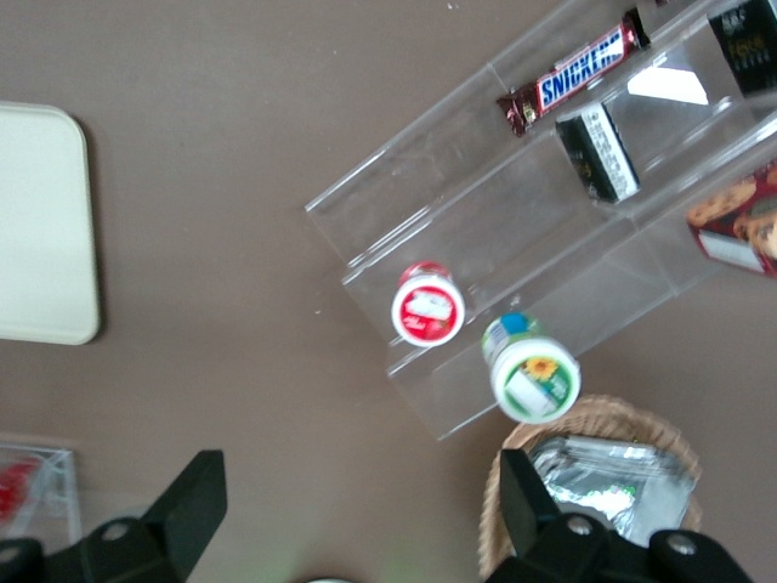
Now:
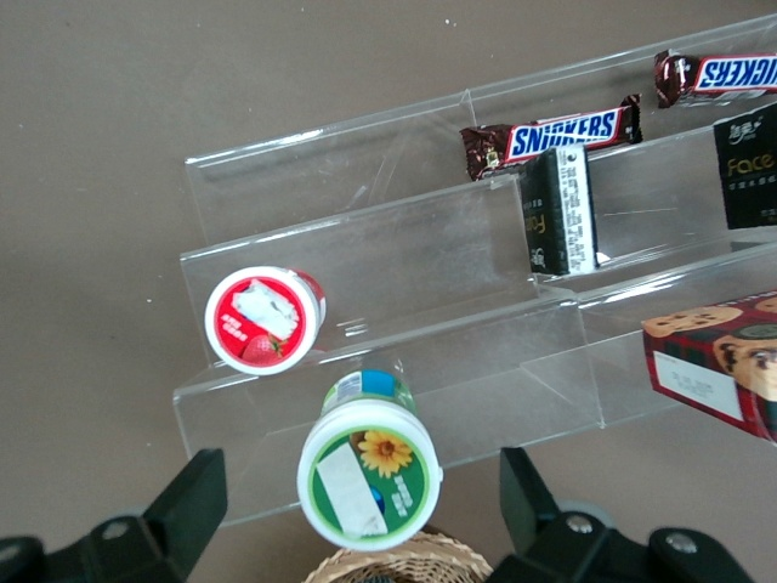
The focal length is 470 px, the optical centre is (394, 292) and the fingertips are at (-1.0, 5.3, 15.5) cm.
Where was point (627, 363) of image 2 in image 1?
[682, 246]
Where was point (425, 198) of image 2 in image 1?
[492, 175]
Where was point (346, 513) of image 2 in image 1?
[530, 406]
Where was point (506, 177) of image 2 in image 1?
[548, 134]
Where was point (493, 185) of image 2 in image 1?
[539, 143]
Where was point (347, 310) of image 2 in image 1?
[467, 275]
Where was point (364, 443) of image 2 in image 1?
[527, 367]
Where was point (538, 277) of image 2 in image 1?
[596, 202]
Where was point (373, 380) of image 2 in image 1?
[510, 324]
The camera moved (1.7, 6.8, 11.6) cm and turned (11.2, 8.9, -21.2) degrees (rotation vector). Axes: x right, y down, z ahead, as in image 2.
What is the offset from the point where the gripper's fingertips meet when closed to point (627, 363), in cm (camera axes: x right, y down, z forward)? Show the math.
Same point in image 1: (682, 246)
Lens distortion: small
With the camera's turn undone = (682, 246) rotated by (-11.2, -8.9, 21.2) degrees = (577, 425)
Shift in y = 425 - 363 = 62 px
Pixels from centre = 425 - 292 = 133 px
Depth = (focal length · move down - pixels from centre · move ahead) / shift = (470 · 6.8 - 133 · 11.6) / 62 = (3196 - 1542.8) / 62 = 1653.2 / 62 = 26.7 cm
Right of the camera = (x - centre x) · depth / focal length = (627 - 394) · 26.7 / 470 = 13.2 cm
Down from the camera = (y - centre y) · depth / focal length = (363 - 292) · 26.7 / 470 = 4.0 cm
Offset = (right, down, depth) - fingertips = (13.2, 4.0, 26.7) - (-1.0, 5.3, 15.5) = (14.2, -1.3, 11.2) cm
Between the fingers? no
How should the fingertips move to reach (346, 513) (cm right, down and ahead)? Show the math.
Same point in image 1: (530, 406)
Lens distortion: small
With the camera's turn undone = (530, 406) rotated by (-11.2, -8.9, 21.2) degrees = (393, 535)
Shift in x = 393 - 346 = 47 px
Pixels from centre = 393 - 394 = -1 px
Depth = (focal length · move right - pixels from centre · move ahead) / shift = (470 · 1.7 - (-1) · 11.6) / 47 = (799 - (-11.6)) / 47 = 810.6 / 47 = 17.2 cm
Right of the camera = (x - centre x) · depth / focal length = (346 - 394) · 17.2 / 470 = -1.8 cm
Down from the camera = (y - centre y) · depth / focal length = (513 - 292) · 17.2 / 470 = 8.1 cm
Offset = (right, down, depth) - fingertips = (-1.8, 8.1, 17.2) - (-1.0, 5.3, 15.5) = (-0.8, 2.8, 1.7) cm
Between the fingers? no
